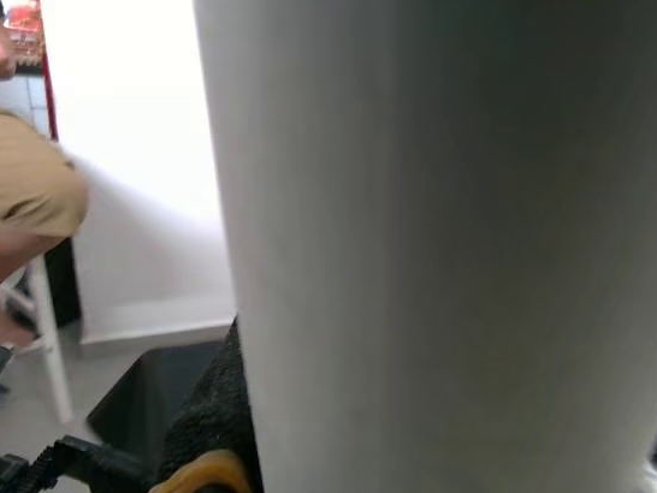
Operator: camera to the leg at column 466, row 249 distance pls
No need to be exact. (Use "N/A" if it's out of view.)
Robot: Depth: 5 centimeters.
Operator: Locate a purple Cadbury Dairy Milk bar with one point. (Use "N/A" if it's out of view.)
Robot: N/A
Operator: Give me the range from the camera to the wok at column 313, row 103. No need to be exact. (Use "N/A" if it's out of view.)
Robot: N/A
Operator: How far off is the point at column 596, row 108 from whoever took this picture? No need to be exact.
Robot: Around 4 centimeters.
